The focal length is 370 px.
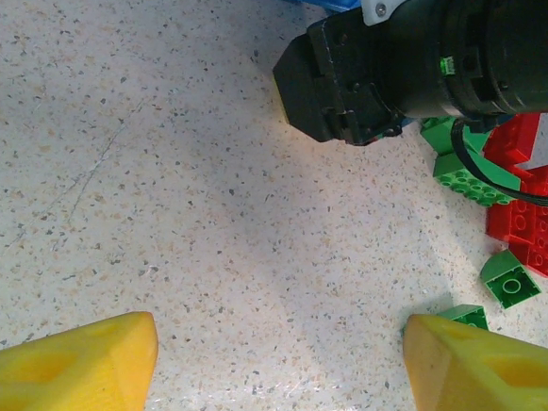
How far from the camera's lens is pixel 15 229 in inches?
7.59

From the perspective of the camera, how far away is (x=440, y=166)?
306 millimetres

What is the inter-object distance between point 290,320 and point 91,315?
0.392 ft

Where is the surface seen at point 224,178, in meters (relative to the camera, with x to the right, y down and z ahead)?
(-0.032, -0.018, 0.241)

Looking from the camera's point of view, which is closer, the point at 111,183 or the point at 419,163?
the point at 111,183

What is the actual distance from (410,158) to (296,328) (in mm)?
167

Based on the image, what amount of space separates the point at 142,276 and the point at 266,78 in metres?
0.159

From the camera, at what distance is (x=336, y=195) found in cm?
27.1

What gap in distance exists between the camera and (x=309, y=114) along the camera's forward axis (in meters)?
0.211

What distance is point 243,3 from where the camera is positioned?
0.266m

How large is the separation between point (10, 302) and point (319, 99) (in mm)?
192

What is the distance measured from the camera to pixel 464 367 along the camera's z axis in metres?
0.065

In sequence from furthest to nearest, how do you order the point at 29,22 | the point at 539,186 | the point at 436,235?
the point at 539,186 → the point at 436,235 → the point at 29,22

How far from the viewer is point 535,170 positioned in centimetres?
33.1

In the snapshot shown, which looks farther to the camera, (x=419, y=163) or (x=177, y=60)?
(x=419, y=163)

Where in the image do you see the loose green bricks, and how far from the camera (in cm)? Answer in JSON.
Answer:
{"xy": [463, 176], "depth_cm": 28.9}

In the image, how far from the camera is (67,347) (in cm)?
7.2

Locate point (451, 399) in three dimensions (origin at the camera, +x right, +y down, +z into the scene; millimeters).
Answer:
(34, 37, 70)
